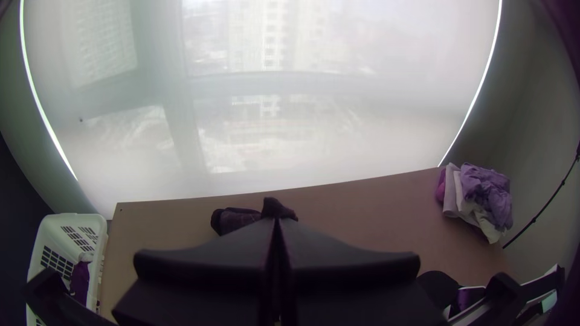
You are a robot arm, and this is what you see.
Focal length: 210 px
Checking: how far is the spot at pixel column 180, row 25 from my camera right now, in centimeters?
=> 38.6 centimeters
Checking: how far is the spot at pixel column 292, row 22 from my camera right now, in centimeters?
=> 44.2 centimeters
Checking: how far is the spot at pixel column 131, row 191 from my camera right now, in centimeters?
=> 72.0 centimeters
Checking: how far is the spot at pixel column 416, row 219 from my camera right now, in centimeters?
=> 47.1 centimeters
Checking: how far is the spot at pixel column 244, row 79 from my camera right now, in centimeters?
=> 53.5 centimeters
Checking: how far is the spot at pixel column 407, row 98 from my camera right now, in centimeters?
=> 65.1 centimeters
